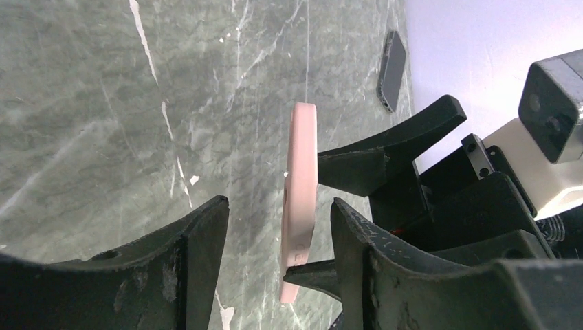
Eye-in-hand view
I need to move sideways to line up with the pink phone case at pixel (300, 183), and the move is 0.4 in right.
